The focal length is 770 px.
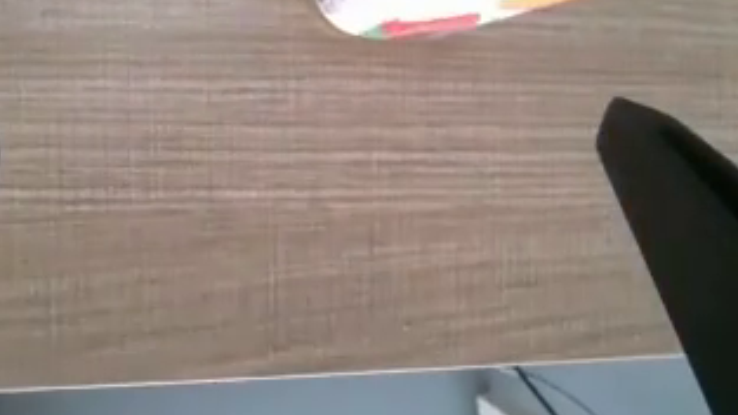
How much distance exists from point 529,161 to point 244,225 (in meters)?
0.104

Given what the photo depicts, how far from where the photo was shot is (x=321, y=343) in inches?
10.29

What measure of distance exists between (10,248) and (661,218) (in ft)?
0.634

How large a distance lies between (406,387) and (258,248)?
2.976 ft

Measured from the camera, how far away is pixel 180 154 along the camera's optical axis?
0.812 feet

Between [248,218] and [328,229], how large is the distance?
28 millimetres

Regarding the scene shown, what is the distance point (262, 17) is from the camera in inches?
9.97

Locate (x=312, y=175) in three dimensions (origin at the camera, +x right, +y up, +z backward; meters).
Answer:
(-0.020, 0.011, -0.261)

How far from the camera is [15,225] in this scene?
0.231 meters

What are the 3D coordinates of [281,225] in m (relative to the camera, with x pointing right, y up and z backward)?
(-0.030, -0.006, -0.258)

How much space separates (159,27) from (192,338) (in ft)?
0.338

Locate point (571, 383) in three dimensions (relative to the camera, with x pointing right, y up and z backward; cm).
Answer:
(28.3, -25.3, -118.9)

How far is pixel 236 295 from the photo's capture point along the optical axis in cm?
25.2

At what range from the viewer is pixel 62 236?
236 millimetres

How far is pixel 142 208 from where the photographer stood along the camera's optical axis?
0.244 metres

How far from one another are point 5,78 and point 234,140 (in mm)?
77

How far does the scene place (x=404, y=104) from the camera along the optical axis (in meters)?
0.269

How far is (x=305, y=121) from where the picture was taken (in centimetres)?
26.0
